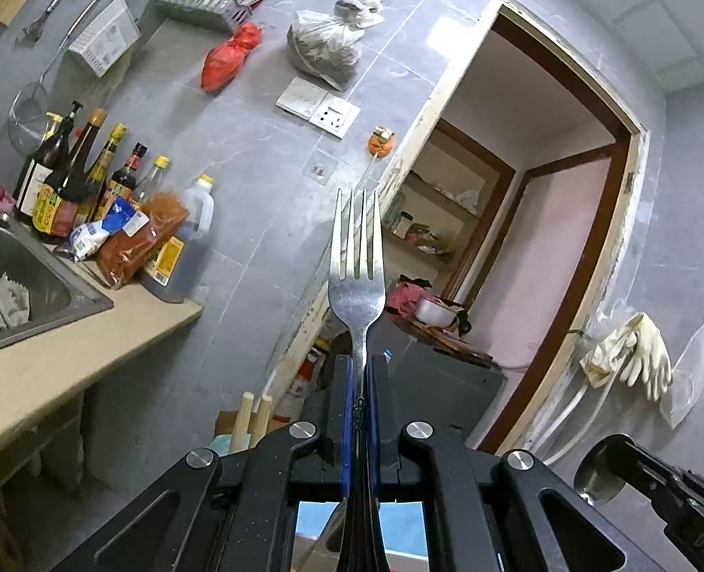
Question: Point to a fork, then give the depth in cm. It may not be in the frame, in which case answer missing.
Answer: (357,261), 16 cm

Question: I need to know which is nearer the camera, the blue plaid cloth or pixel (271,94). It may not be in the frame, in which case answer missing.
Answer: missing

